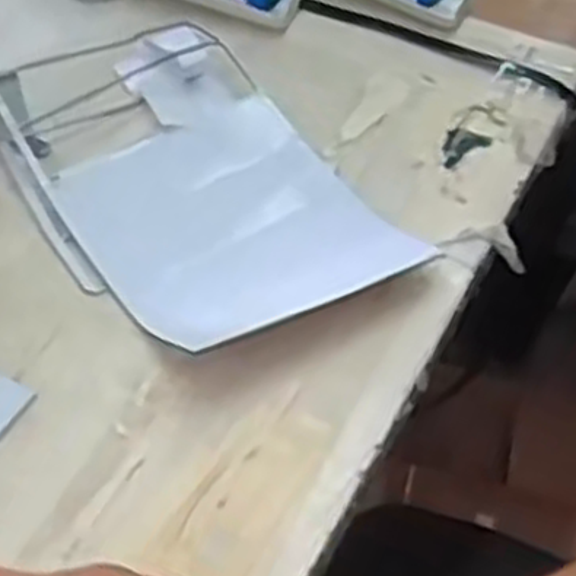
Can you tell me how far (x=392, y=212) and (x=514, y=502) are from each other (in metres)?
0.53

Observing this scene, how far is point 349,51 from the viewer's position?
594mm

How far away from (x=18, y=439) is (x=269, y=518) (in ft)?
0.34

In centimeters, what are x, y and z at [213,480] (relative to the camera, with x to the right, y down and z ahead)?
(-2.9, 7.4, 39.9)

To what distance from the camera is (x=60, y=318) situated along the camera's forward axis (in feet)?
1.47

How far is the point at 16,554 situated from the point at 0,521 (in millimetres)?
15

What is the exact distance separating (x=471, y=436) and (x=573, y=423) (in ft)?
0.33

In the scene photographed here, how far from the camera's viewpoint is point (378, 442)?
41.5 cm

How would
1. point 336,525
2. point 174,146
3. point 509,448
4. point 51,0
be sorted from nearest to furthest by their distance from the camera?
point 336,525 → point 174,146 → point 51,0 → point 509,448

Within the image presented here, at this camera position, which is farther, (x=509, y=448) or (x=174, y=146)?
(x=509, y=448)

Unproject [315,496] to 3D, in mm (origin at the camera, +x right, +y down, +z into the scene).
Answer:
(10, 79, 396)

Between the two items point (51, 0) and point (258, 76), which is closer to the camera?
point (258, 76)

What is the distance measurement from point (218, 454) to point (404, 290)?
11.9 cm

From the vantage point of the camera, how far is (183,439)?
41.1cm

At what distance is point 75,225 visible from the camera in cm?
47.9

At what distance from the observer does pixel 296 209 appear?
1.621 ft

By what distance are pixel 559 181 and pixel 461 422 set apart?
0.59 m

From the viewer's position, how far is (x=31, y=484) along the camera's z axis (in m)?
0.39

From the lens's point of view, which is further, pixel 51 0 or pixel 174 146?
pixel 51 0

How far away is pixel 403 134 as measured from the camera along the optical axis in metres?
0.54

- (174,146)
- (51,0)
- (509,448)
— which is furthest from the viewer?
(509,448)

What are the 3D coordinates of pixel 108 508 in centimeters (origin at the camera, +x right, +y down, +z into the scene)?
(-6.8, 8.2, 38.9)

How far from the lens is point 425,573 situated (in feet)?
1.84
